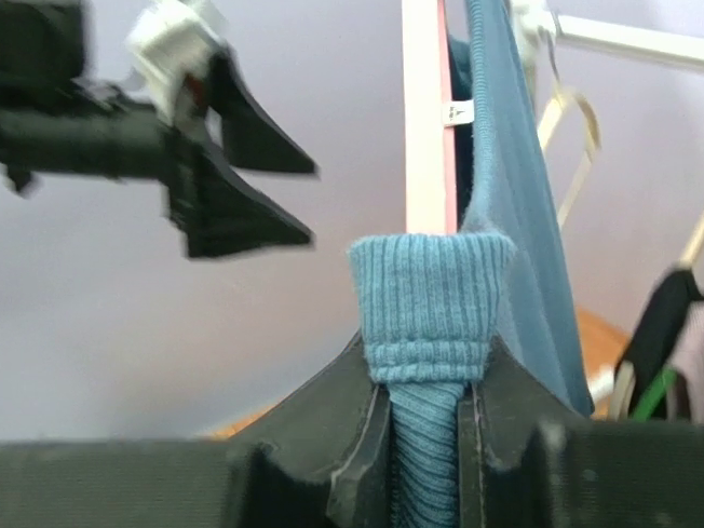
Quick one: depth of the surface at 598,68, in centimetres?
92.7 cm
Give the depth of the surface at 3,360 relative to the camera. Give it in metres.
0.903 m
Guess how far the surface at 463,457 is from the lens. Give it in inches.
3.3 in
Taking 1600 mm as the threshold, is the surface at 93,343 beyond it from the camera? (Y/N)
N
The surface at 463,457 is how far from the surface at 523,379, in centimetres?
1.7 cm
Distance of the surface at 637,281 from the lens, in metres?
1.009 m
